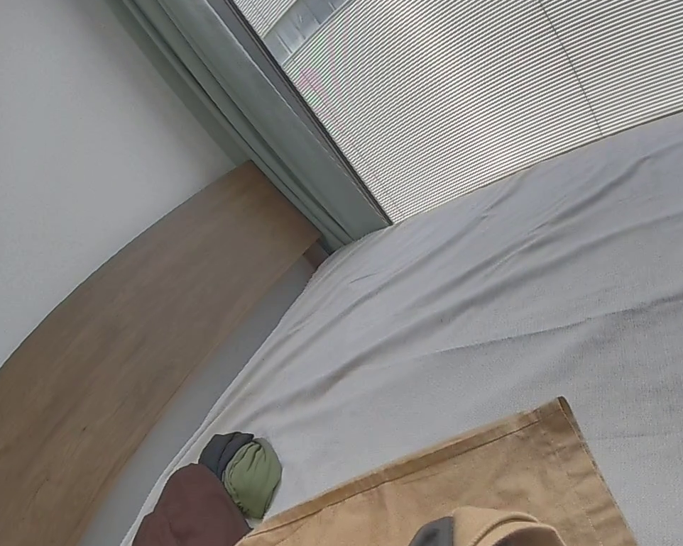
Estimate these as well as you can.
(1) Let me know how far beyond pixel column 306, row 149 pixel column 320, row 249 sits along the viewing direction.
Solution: Approximately 0.22 metres.
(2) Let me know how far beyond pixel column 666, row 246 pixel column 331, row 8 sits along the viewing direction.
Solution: Approximately 0.75 metres.
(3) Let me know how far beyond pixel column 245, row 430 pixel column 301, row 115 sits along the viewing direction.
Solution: Approximately 0.58 metres.
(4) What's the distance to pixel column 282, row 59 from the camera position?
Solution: The camera is 1.27 metres from pixel column 282, row 59.
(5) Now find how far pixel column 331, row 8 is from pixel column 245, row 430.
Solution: 1.20 metres
